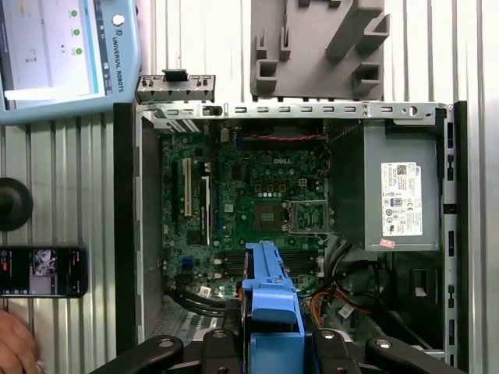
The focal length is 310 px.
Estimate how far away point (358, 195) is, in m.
0.345
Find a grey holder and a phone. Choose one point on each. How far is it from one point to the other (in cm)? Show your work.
Grey holder: pixel (317, 48), depth ≈ 47.5 cm
Phone: pixel (33, 272), depth ≈ 46.7 cm
Difference in the image plane ≈ 55.6 cm
Depth difference = 47.5 - 46.7 = 0.8 cm
Total distance = sqrt(difference in the image plane^2 + depth difference^2) = sqrt(55.6^2 + 0.8^2) = 55.6 cm
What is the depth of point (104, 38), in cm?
44.5
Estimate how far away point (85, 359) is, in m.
0.480
